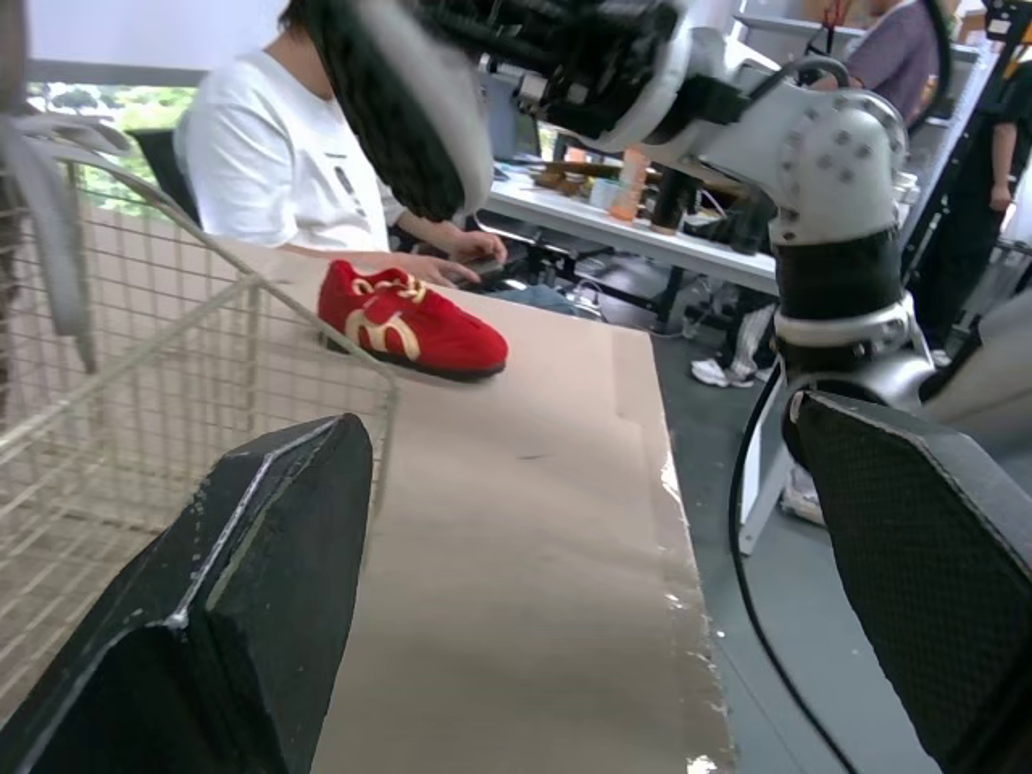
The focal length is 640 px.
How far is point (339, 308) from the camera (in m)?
0.52
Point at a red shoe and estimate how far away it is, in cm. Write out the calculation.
Location: (389, 313)
Opposite edges: (325, 278), (492, 373)
Apparent size = √((492 − 325)² + (373 − 278)²) = 192 px
Physical size ≈ 16.0 cm
Distance from the camera = focal length × physical size / apparent size = 640 × 16.0 / 192 = 53.3 cm
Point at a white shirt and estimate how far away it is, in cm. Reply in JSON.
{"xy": [278, 170], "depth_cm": 89.6}
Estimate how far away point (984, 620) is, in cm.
6.2
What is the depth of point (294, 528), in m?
0.07
